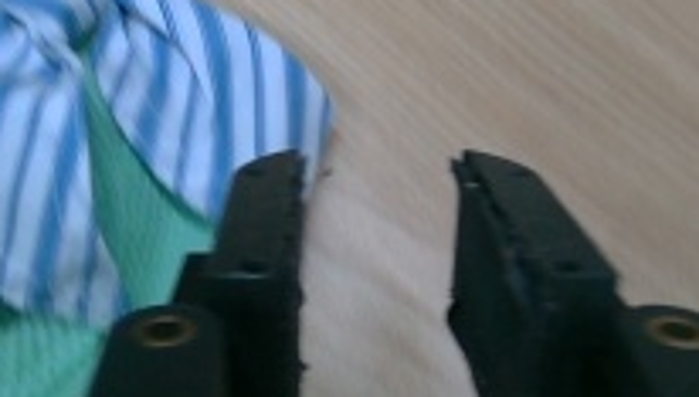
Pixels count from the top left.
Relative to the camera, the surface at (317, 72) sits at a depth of 16.7 cm.
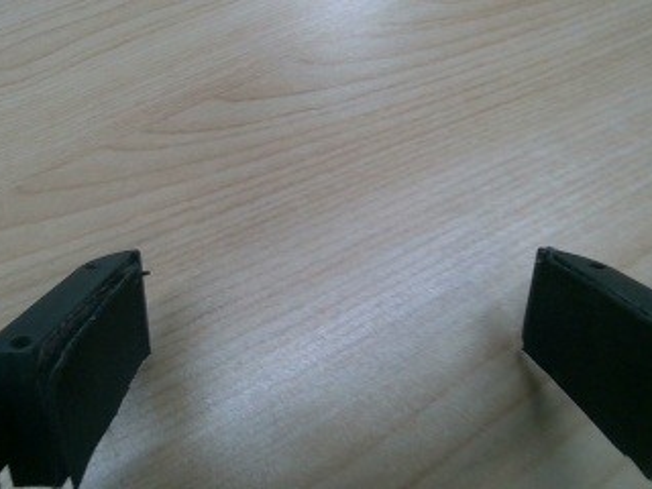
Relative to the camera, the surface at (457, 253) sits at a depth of 11.5 cm.
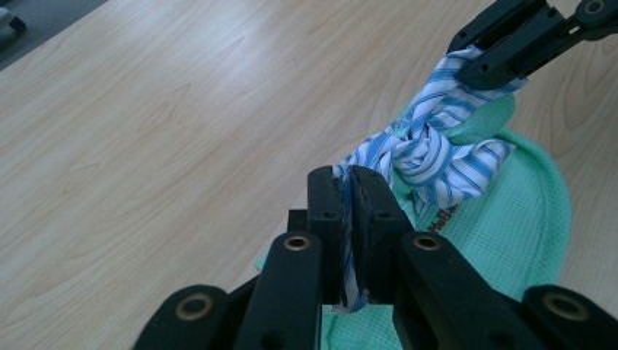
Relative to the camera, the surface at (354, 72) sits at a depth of 26.7 cm.
